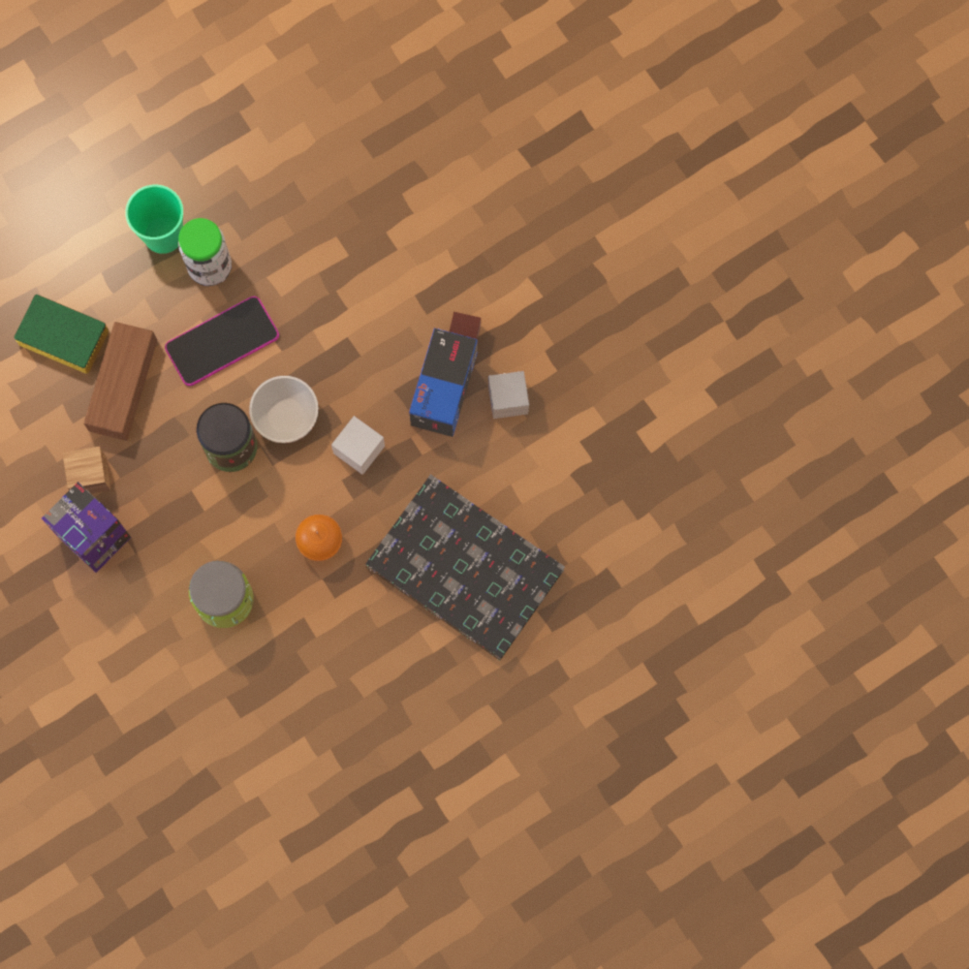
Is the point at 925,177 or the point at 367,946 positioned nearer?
the point at 367,946

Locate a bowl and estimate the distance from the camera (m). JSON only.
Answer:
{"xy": [283, 409], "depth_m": 3.123}

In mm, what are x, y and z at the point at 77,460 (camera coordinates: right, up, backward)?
(-564, 33, -3055)

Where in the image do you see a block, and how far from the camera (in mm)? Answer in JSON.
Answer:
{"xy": [508, 394], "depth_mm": 3083}

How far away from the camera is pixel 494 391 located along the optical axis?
3083 mm

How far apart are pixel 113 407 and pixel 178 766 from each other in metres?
0.51

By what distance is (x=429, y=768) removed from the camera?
301.6 cm

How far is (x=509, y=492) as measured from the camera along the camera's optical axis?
3103 mm

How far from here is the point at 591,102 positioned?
3.23m

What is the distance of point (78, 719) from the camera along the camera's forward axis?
3027mm

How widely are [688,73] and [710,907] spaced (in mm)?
1206

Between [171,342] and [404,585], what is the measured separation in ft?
1.60

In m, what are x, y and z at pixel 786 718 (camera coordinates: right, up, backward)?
(0.415, -0.322, -3.036)

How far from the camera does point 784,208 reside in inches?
125.99

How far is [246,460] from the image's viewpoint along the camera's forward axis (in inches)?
121.14

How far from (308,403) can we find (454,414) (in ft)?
0.72

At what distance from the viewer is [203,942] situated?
296.2 centimetres

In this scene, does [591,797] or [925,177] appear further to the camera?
[925,177]
